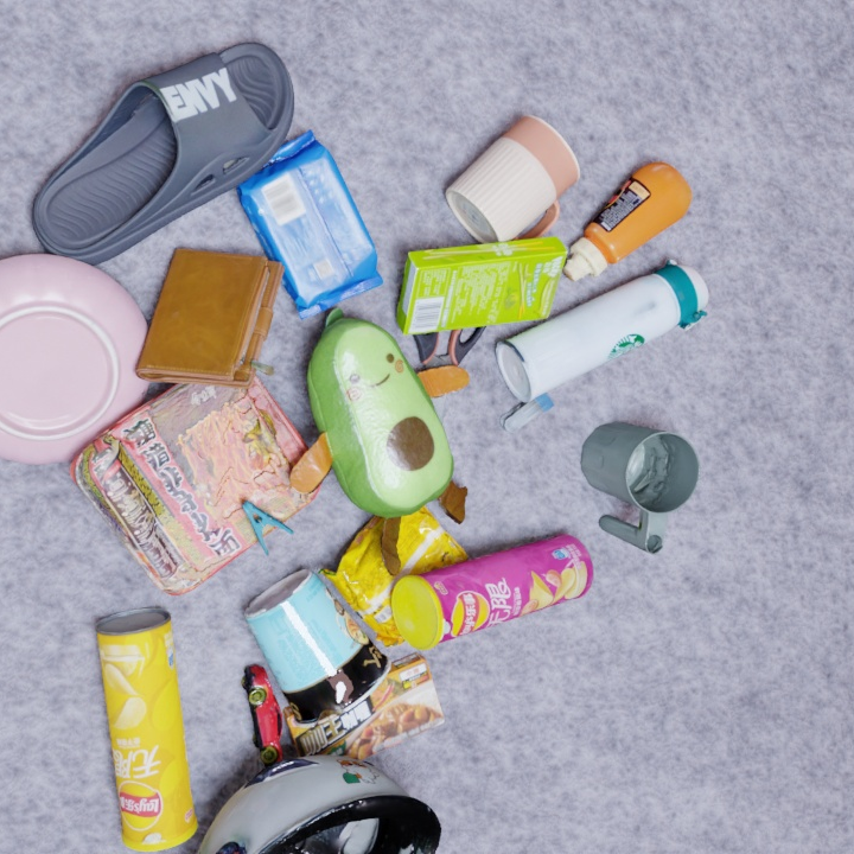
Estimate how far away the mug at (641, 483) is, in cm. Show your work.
Edges: (640, 425), (640, 549)
Physical size across the view ≈ 12.8 cm
Apparent size = 549 − 425 = 124 px
Focal length ≈ 1090 px
Depth = focal length × physical size / apparent size = 1090 × 12.8 / 124 = 112.5 cm
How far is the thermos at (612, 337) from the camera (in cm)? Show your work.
Edges: (502, 378), (705, 281)
Physical size across the view ≈ 22.9 cm
Apparent size = √((705 − 502)² + (378 − 281)²) = 225 px
Depth = focal length × physical size / apparent size = 1090 × 22.9 / 225 = 110.9 cm
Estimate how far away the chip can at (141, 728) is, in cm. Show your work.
Edges: (131, 610), (162, 849)
Physical size across the view ≈ 22.6 cm
Apparent size = √((162 − 131)² + (849 − 610)²) = 241 px
Depth = focal length × physical size / apparent size = 1090 × 22.6 / 241 = 102.2 cm
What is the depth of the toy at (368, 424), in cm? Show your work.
Edges: (388, 333), (388, 573)
Physical size across the view ≈ 22.4 cm
Apparent size = 573 − 333 = 240 px
Depth = focal length × physical size / apparent size = 1090 × 22.4 / 240 = 101.7 cm
